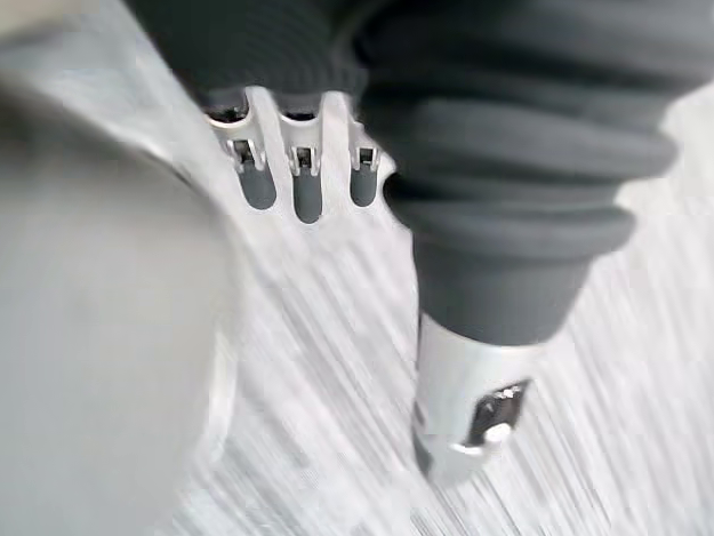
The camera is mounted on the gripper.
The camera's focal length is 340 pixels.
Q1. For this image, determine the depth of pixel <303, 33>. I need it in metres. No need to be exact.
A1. Roughly 0.05 metres from the viewpoint.

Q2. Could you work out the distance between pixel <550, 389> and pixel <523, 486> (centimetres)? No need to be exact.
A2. The distance is about 27 centimetres.

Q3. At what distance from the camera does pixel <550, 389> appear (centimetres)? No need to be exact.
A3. Its depth is about 96 centimetres.

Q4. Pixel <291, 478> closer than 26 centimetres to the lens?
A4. no

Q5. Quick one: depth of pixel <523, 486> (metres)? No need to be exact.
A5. About 0.90 metres.

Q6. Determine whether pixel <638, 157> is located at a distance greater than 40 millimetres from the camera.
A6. yes

